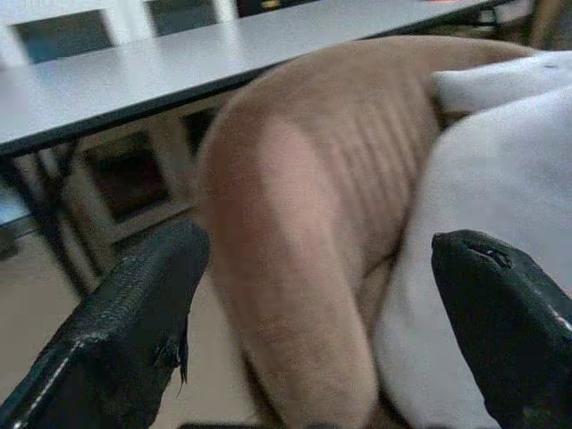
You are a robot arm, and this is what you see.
(1) i need the depth for the spot at pixel (x=299, y=177)
(in millimetres)
Solution: Approx. 460 mm
(2) Which sits in front relative to the camera, the spot at pixel (x=537, y=405) or the spot at pixel (x=346, y=109)?
Solution: The spot at pixel (x=537, y=405)
(3) How far does the spot at pixel (x=301, y=163) lie from the point of view of this shot? (in millimetres)
Solution: Approx. 477 mm
